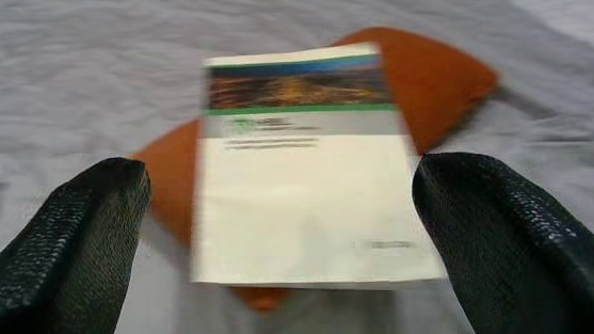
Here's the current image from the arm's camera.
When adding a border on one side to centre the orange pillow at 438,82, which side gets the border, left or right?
right
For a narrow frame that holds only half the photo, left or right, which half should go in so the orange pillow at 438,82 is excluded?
left
